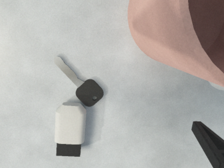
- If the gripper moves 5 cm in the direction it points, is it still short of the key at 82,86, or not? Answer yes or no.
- yes
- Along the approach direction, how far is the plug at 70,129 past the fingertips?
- 5.8 cm
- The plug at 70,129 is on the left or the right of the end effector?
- left
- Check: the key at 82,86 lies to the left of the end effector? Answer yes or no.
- yes
